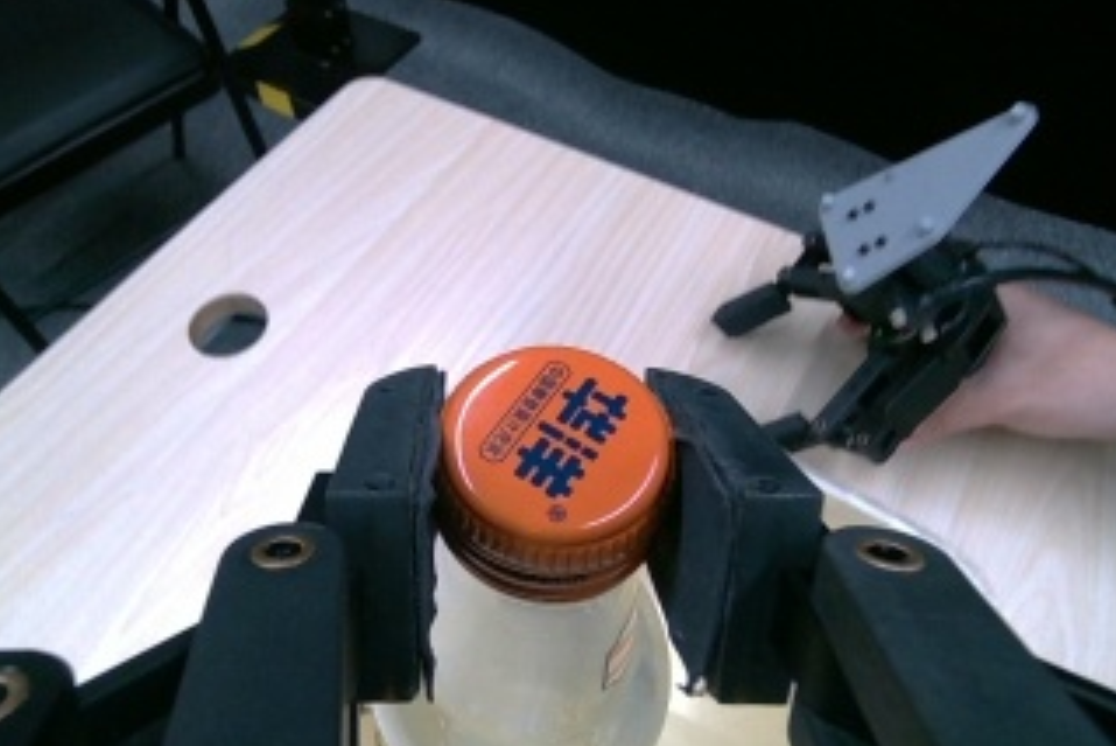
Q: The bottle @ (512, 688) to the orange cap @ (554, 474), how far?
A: 3.9 centimeters
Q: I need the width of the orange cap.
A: 2.6 centimeters
